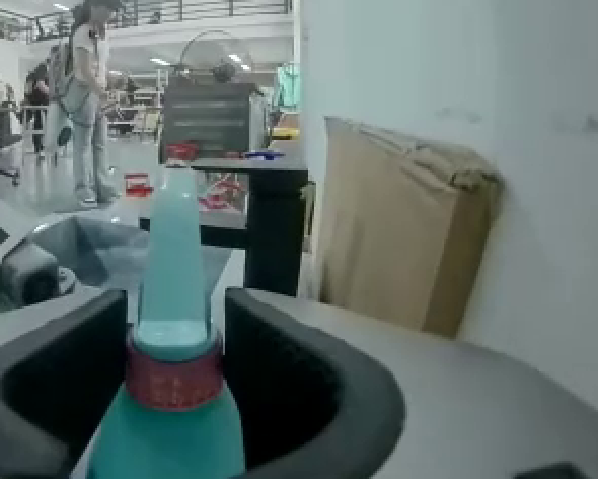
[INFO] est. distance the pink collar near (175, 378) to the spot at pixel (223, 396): 20 millimetres
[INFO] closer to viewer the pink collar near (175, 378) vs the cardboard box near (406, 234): the pink collar
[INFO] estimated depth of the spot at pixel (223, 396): 107 millimetres
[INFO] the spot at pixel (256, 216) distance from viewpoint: 270 millimetres
